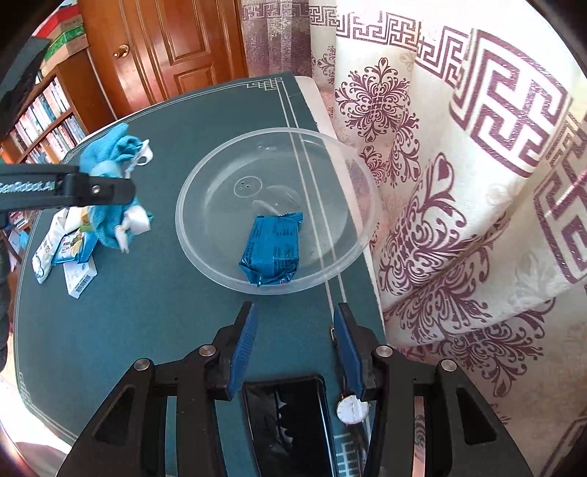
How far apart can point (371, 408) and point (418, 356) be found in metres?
0.076

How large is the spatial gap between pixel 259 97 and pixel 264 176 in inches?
9.50

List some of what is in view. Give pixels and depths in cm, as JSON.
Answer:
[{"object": "wristwatch", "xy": [352, 410], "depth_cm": 16.1}, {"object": "blue snack packet", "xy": [273, 247], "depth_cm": 18.7}, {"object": "black phone", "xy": [290, 421], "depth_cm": 15.7}]

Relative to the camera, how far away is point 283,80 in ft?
1.379

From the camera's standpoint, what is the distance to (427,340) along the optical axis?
13.8 centimetres

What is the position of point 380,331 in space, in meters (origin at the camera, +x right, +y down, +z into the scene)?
(0.083, 0.080, 0.197)

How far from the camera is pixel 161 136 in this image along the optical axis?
35.1 cm

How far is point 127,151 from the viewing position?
134 millimetres

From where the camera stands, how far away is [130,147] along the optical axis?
0.132 metres

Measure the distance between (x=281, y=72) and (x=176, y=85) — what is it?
666mm

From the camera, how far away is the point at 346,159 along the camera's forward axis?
0.264 metres

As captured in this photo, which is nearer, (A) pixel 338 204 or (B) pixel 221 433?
(B) pixel 221 433

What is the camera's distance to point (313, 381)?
173mm

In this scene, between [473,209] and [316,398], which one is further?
[316,398]

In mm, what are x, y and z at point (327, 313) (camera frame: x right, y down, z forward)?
(31, 62, 208)

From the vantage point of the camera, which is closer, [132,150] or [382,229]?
[132,150]

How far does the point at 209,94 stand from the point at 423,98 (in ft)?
1.567

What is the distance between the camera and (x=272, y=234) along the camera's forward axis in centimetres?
20.3
